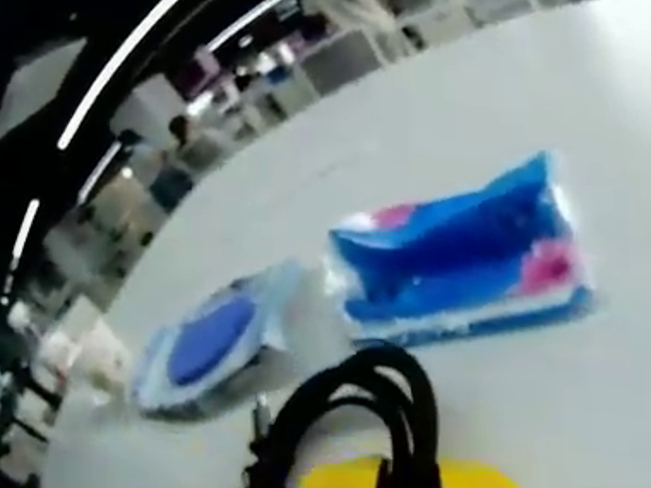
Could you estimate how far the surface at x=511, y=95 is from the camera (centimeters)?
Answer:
33.6cm
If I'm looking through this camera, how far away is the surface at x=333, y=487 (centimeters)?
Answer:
8.0cm
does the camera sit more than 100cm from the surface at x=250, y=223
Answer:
No
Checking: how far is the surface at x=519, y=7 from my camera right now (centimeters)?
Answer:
217.0cm
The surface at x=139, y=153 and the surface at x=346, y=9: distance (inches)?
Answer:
95.2in
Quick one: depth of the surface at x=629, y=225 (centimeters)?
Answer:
13.9cm
